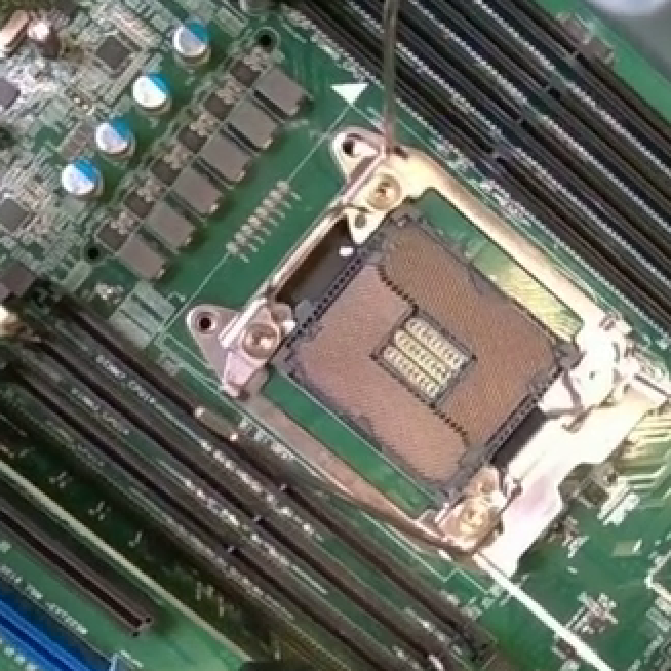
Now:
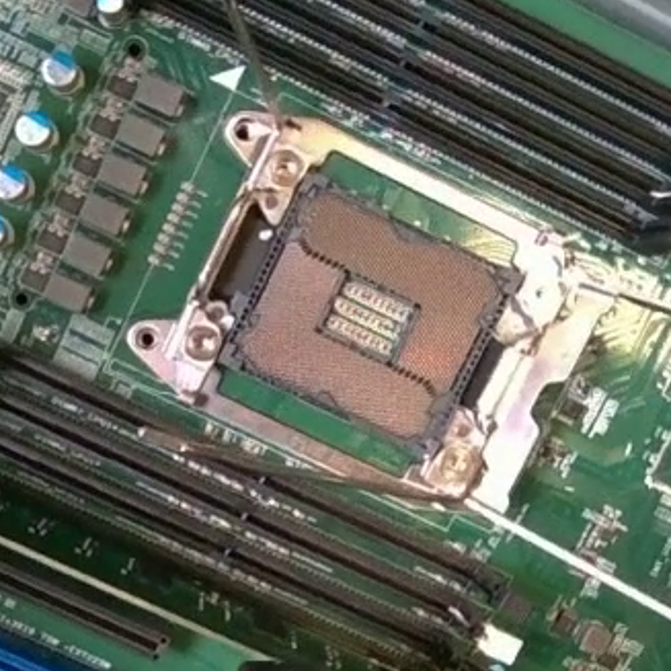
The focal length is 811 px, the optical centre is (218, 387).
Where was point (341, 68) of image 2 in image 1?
[460, 110]
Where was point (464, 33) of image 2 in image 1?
[585, 107]
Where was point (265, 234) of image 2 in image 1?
[346, 251]
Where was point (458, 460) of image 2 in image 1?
[475, 515]
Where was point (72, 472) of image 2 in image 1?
[100, 434]
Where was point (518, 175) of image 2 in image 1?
[601, 256]
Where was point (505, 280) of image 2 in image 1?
[564, 353]
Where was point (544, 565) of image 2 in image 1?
[529, 637]
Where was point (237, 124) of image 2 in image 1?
[345, 137]
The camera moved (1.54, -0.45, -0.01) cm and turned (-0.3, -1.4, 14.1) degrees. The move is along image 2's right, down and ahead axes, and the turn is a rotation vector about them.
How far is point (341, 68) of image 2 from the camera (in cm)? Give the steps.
In image 1: (460, 110)
Lens distortion: small
Corrected for the turn = (460, 110) rotated by (0.3, 1.4, -14.1) degrees = (406, 50)
Shift in x = 406 - 341 = 65 px
Pixels from centre = 406 - 218 = 188 px
Depth = (focal length · move right - pixels from centre · move ahead) / shift = (811 · 1.54 - 188 · (-0.01)) / 65 = (1248.94 - (-1.88)) / 65 = 1250.82 / 65 = 19.2 cm
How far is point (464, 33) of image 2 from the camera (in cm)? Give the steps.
In image 1: (585, 107)
Lens distortion: small
Corrected for the turn = (585, 107) rotated by (0.3, 1.4, -14.1) degrees = (529, 15)
Shift in x = 529 - 464 = 65 px
Pixels from centre = 529 - 218 = 311 px
Depth = (focal length · move right - pixels from centre · move ahead) / shift = (811 · 1.54 - 311 · (-0.01)) / 65 = (1248.94 - (-3.11)) / 65 = 1252.05 / 65 = 19.3 cm
